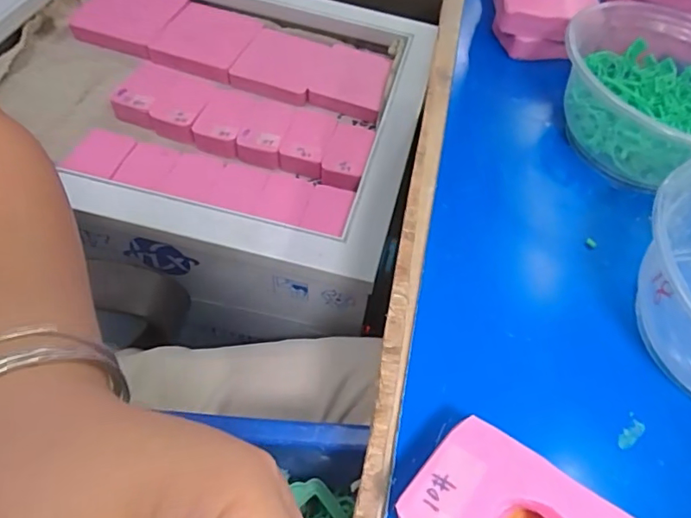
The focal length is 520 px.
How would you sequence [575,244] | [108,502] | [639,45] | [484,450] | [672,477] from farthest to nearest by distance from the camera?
[639,45]
[575,244]
[672,477]
[484,450]
[108,502]

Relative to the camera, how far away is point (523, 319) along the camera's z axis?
0.244m

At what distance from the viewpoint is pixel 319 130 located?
0.560m

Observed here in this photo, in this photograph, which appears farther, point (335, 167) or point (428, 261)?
point (335, 167)

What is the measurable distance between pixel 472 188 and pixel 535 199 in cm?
3.8

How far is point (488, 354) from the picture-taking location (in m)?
0.234

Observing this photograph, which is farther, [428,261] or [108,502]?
[428,261]

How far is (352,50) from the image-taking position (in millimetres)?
647

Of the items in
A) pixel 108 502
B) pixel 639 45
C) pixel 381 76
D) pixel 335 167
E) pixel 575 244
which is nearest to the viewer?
pixel 108 502

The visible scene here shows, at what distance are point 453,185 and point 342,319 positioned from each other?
0.244 meters

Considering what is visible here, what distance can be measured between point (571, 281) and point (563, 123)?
0.124 meters

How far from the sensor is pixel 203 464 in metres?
0.128

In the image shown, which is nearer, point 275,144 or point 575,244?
point 575,244

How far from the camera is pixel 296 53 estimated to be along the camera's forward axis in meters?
0.625

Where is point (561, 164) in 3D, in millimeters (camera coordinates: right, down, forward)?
(136, -60, 311)

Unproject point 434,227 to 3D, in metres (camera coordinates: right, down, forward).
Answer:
(0.049, -0.017, 0.275)

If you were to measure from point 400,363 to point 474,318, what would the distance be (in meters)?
0.044

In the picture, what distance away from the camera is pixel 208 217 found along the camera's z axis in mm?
462

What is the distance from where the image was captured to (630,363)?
0.764ft

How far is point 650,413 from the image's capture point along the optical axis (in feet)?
0.722

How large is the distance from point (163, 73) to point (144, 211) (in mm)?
218

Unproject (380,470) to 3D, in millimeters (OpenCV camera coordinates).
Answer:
(14, 83, 206)

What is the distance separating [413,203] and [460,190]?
0.102ft
